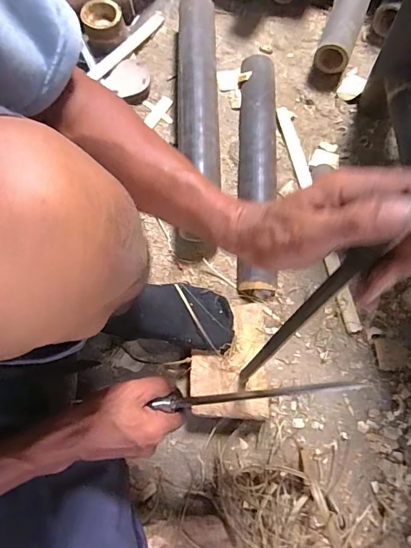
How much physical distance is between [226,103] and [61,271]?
0.71m

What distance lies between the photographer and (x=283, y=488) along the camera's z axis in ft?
1.92

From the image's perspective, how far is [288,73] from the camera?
31.50 inches

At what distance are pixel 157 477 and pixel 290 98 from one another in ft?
2.33

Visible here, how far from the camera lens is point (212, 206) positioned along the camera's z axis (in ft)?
1.02

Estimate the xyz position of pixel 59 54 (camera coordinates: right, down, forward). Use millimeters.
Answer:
(-111, -167, 305)

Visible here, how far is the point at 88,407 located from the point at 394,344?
1.584 ft

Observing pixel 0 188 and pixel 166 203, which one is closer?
pixel 0 188

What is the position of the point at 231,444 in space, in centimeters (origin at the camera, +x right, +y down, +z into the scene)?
(3.9, 26.0, 61.0)

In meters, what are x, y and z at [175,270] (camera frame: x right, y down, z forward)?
(-0.051, -0.007, 0.685)

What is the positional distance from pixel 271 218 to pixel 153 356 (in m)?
0.41

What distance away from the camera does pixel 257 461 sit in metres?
0.59

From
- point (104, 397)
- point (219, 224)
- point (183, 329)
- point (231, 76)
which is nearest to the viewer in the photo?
point (219, 224)

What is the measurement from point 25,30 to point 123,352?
1.506ft

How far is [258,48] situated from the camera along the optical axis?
2.643 feet

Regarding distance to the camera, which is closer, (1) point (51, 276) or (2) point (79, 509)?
(1) point (51, 276)

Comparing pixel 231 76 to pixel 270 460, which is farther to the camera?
pixel 231 76

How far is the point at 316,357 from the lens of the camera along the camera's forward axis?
64.2 cm

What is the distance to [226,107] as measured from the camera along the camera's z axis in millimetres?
774

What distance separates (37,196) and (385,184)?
0.20 meters

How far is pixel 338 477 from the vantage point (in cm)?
59.2

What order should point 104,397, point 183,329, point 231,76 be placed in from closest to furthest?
point 104,397 < point 183,329 < point 231,76

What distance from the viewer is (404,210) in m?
0.23
